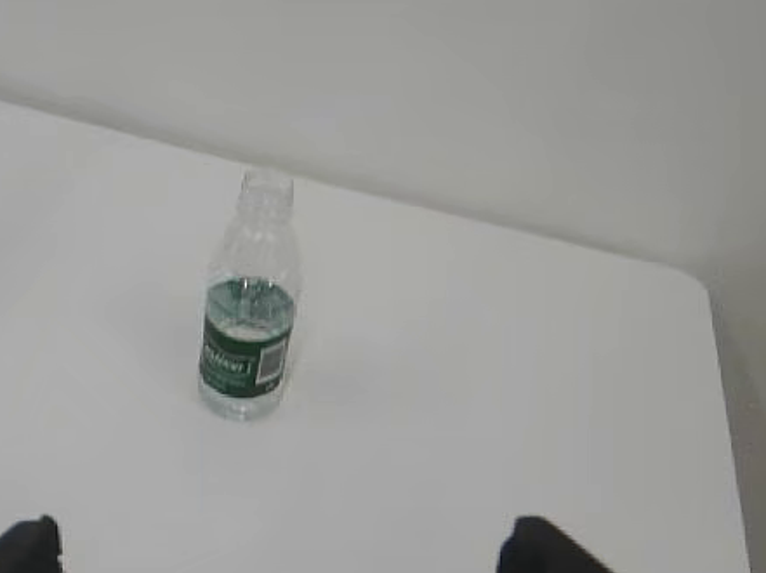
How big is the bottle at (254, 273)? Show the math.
Actual size: about 14.3 cm
Endpoints: (232, 417), (271, 170)
Size in the image = sqrt((271 - 232)^2 + (417 - 170)^2) = 250 px
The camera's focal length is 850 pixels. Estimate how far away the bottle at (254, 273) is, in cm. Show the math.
Depth = focal length * actual size / size in the image = 850 * 14.3 / 250 = 48.6 cm
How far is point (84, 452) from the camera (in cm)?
47.3
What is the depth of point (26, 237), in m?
0.590
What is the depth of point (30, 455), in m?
0.467
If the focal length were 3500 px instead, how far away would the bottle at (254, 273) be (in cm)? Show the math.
Depth = focal length * actual size / size in the image = 3500 * 14.3 / 250 = 200.2 cm
